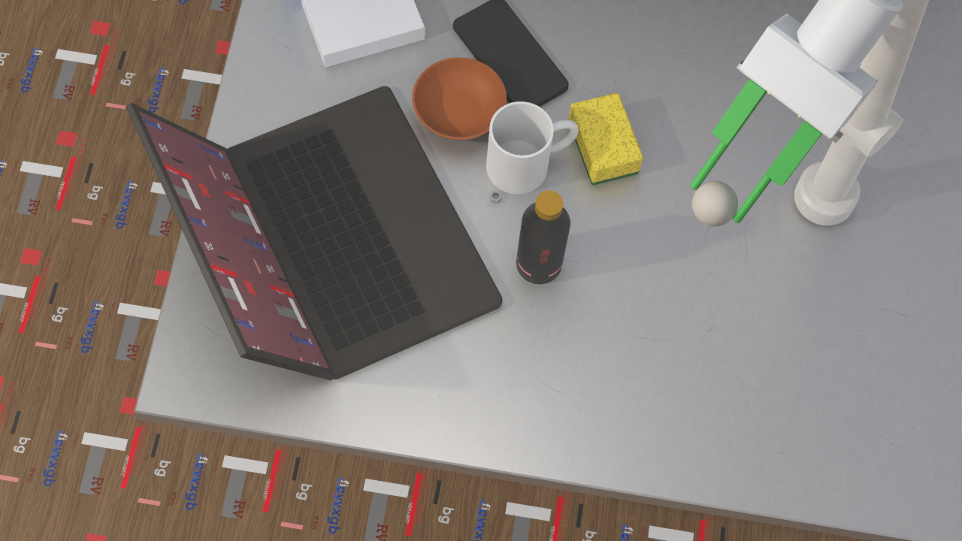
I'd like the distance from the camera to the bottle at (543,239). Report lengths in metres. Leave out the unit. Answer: 1.76
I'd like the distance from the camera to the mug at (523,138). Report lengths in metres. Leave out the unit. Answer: 1.93
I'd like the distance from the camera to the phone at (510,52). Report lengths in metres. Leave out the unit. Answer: 1.98
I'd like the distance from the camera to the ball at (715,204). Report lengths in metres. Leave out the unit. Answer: 1.48
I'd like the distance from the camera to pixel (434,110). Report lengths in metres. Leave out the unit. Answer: 1.95
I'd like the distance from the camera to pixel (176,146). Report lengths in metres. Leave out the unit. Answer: 1.77
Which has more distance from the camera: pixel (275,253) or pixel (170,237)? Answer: pixel (170,237)
